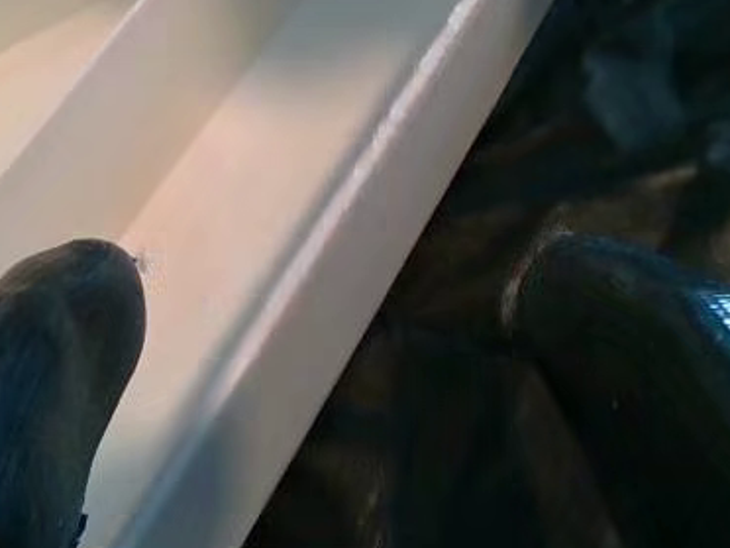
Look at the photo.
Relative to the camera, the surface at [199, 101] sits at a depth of 0.148 metres.
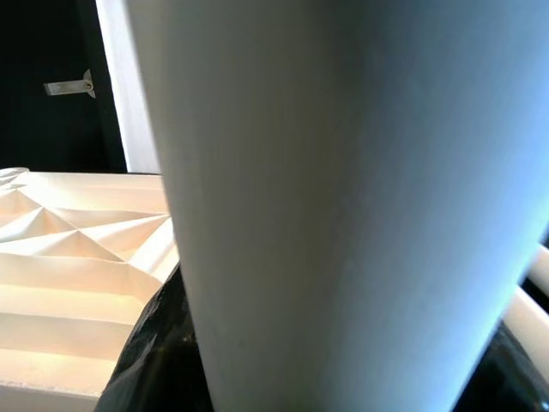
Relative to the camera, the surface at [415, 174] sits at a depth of 0.044 metres.
